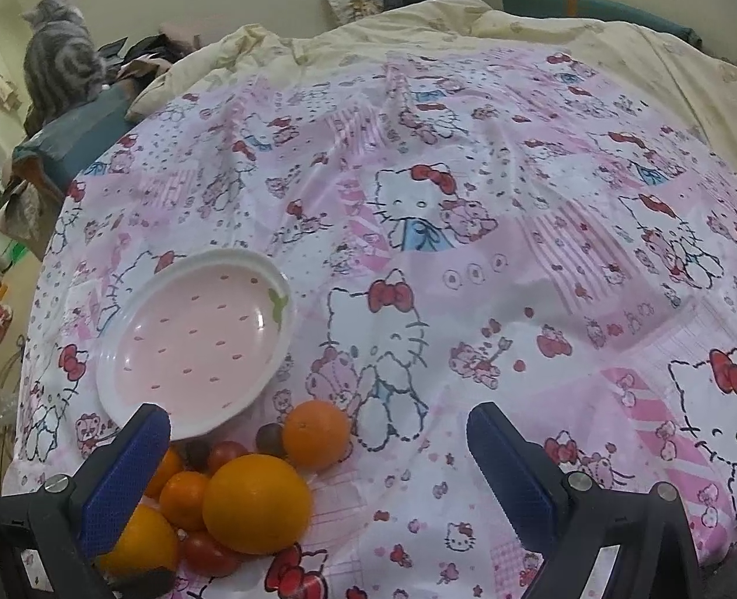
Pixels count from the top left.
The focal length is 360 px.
The surface at (446, 507) lies at a distance from the surface at (619, 371) of about six inches.
The depth of the surface at (585, 373) is nine inches.
The segment joining the surface at (290, 139) and the surface at (495, 32) has a length of thirty-three inches.
Measured from the camera, the surface at (495, 32) sits behind the surface at (593, 92) by thirteen inches.
